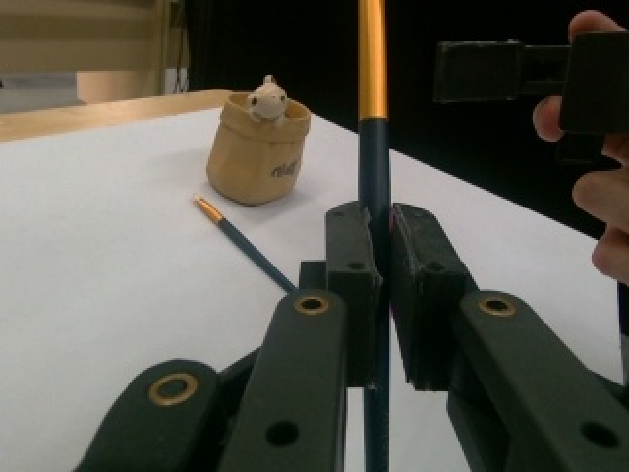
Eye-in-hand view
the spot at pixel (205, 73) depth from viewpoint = 58.1 inches.
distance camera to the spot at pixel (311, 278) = 3.5 inches.
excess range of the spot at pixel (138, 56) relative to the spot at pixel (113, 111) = 46.6 inches.
